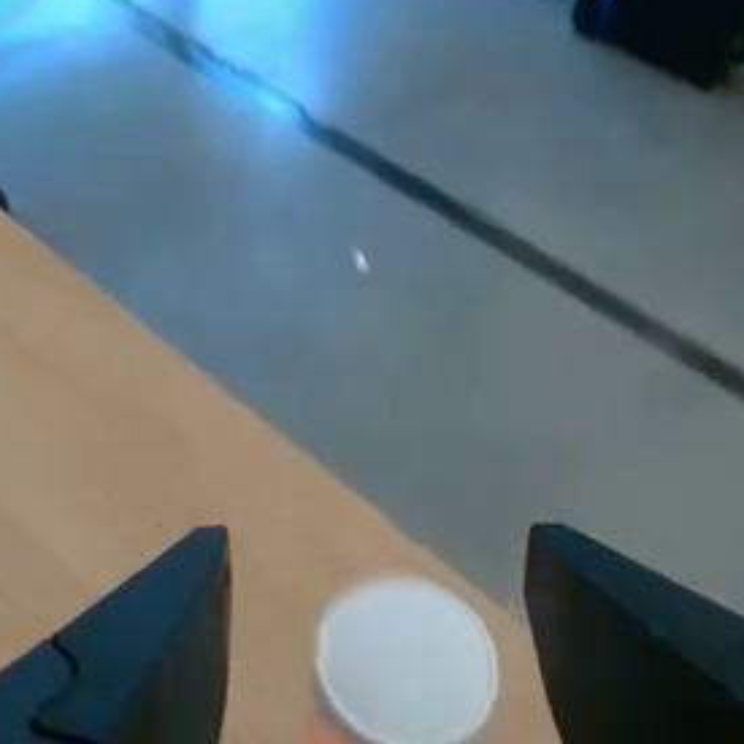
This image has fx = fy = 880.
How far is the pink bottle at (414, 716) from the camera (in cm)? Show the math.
Physical span ~ 2.1 cm
Endpoints: (323, 704), (482, 726)
Span in pixels = sqrt((482 - 323)**2 + (726 - 704)**2) = 161 px
Depth = focal length * physical span / span in pixels = 880 * 2.1 / 161 = 11.5 cm
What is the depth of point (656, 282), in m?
1.842
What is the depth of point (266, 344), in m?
1.625
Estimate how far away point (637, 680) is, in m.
0.078
